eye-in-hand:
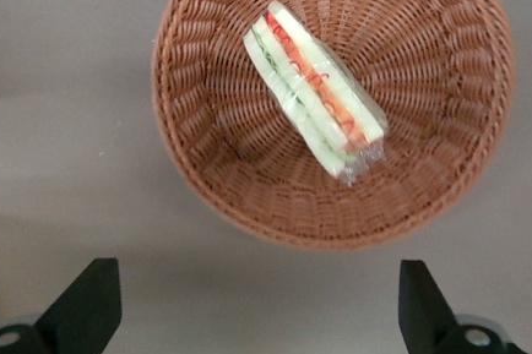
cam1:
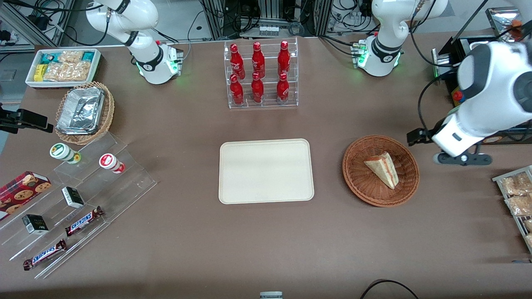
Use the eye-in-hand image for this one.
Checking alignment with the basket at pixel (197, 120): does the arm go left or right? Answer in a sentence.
Pretty sure it's left.
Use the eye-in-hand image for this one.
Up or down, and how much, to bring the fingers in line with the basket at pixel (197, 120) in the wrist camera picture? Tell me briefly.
Target offset 0.3 centimeters up.
